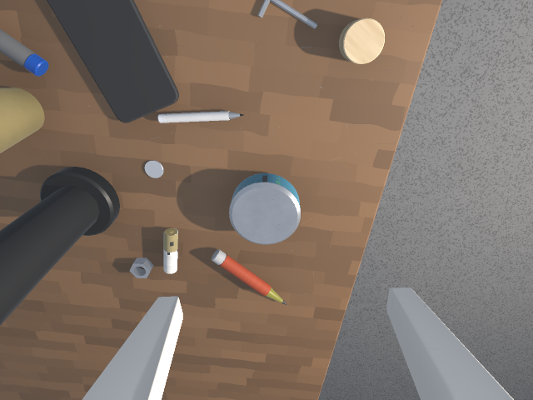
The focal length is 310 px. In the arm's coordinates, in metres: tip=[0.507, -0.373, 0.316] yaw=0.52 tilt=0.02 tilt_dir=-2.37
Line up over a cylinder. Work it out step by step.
Cylinder: pixel (361, 41)
Spot straight below the gripper: (279, 120)
Gap right in the picture ≈ 0.079 m
Gap up in the picture ≈ 0.075 m
Picture right, in the arm's axes = (cos(yaw), sin(yaw)) = (cos(0.52), sin(0.52)) = (0.868, 0.497)
Picture up, in the arm's axes = (-sin(yaw), cos(yaw)) = (-0.497, 0.868)
Move = gap right · picture right + gap up · picture up = 0.079 · (0.868, 0.497) + 0.075 · (-0.497, 0.868) = (0.031, 0.104) m
Goal = tip + move = (0.507, -0.373) + (0.031, 0.104) = (0.538, -0.269) m
Length of the move = √(0.031² + 0.104²) = 0.109 m
Lined up to begin with (within 0.02 m)? 0.109 ≥ 0.02, so no
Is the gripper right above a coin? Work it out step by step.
Coin: pixel (154, 169)
Spot straight below the gripper: (279, 120)
Gap right in the picture ≈ -0.154 m
Gap up in the picture ≈ -0.051 m
Picture right, in the arm's axes = (cos(yaw), sin(yaw)) = (cos(0.52), sin(0.52)) = (0.868, 0.497)
Picture up, in the arm's axes = (-sin(yaw), cos(yaw)) = (-0.497, 0.868)
Move = gap right · picture right + gap up · picture up = -0.154 · (0.868, 0.497) + (-0.051) · (-0.497, 0.868) = (-0.108, -0.121) m
Goal = tip + move = (0.507, -0.373) + (-0.108, -0.121) = (0.399, -0.494) m
Length of the move = √((-0.108)² + (-0.121)²) = 0.162 m
Lined up (within 0.02 m)? 0.162 ≥ 0.02, so no
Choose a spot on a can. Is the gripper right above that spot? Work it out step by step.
Can: pixel (265, 209)
Spot straight below the gripper: (279, 120)
Gap right in the picture ≈ -0.021 m
Gap up in the picture ≈ -0.093 m
Picture right, in the arm's axes = (cos(yaw), sin(yaw)) = (cos(0.52), sin(0.52)) = (0.868, 0.497)
Picture up, in the arm's axes = (-sin(yaw), cos(yaw)) = (-0.497, 0.868)
Move = gap right · picture right + gap up · picture up = -0.021 · (0.868, 0.497) + (-0.093) · (-0.497, 0.868) = (0.028, -0.091) m
Goal = tip + move = (0.507, -0.373) + (0.028, -0.091) = (0.535, -0.464) m
Length of the move = √(0.028² + (-0.091)²) = 0.095 m
Lined up (within 0.02 m)? 0.095 ≥ 0.02, so no
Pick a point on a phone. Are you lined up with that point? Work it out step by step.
Phone: pixel (118, 55)
Spot straight below the gripper: (279, 120)
Gap right in the picture ≈ -0.160 m
Gap up in the picture ≈ 0.075 m
Picture right, in the arm's axes = (cos(yaw), sin(yaw)) = (cos(0.52), sin(0.52)) = (0.868, 0.497)
Picture up, in the arm's axes = (-sin(yaw), cos(yaw)) = (-0.497, 0.868)
Move = gap right · picture right + gap up · picture up = -0.160 · (0.868, 0.497) + 0.075 · (-0.497, 0.868) = (-0.176, -0.014) m
Goal = tip + move = (0.507, -0.373) + (-0.176, -0.014) = (0.331, -0.387) m
Length of the move = √((-0.176)² + (-0.014)²) = 0.177 m
Lined up (within 0.02 m)? 0.177 ≥ 0.02, so no
